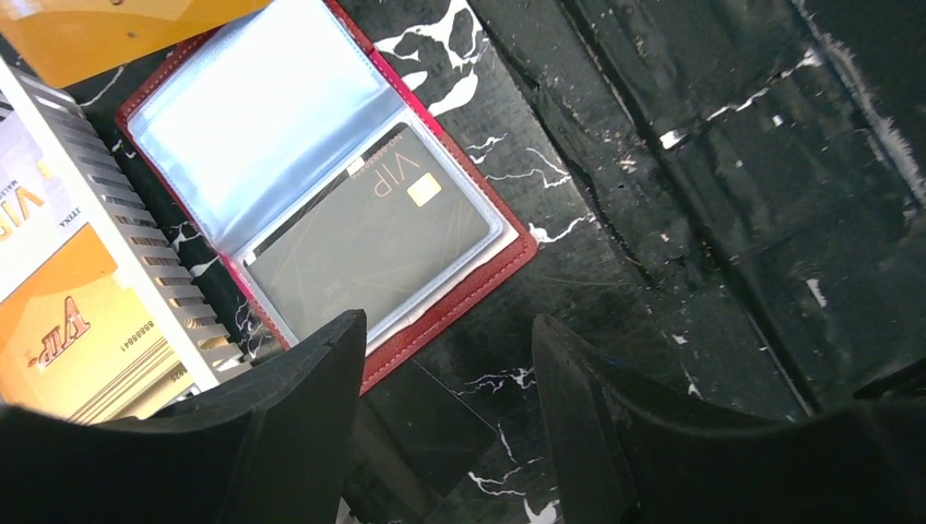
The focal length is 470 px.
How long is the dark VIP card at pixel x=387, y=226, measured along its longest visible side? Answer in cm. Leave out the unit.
8.6
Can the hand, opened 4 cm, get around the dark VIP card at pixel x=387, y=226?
no
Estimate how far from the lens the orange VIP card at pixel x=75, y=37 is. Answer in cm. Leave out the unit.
16.1
